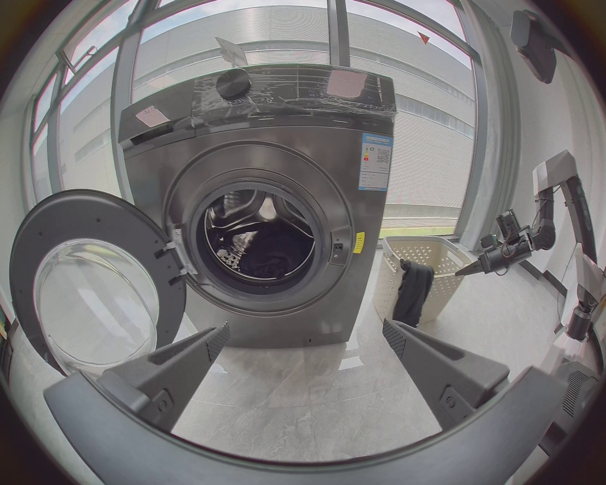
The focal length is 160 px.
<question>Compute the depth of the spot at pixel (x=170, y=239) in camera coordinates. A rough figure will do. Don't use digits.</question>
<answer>Thirty-two centimetres</answer>
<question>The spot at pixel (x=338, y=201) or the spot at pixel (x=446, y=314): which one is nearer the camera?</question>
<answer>The spot at pixel (x=338, y=201)</answer>
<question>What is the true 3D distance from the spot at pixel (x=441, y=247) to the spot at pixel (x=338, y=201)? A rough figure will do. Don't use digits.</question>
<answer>Seventy-three centimetres</answer>
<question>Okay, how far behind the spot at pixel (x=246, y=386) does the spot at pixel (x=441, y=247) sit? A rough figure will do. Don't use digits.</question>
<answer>Twenty-three centimetres</answer>
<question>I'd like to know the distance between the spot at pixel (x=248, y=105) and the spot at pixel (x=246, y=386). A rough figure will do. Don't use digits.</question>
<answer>Seventy-eight centimetres</answer>
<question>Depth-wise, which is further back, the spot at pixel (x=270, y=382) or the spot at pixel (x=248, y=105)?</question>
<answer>The spot at pixel (x=270, y=382)</answer>
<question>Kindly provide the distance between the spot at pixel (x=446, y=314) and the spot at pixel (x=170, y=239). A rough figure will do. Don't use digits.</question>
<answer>One hundred twenty centimetres</answer>
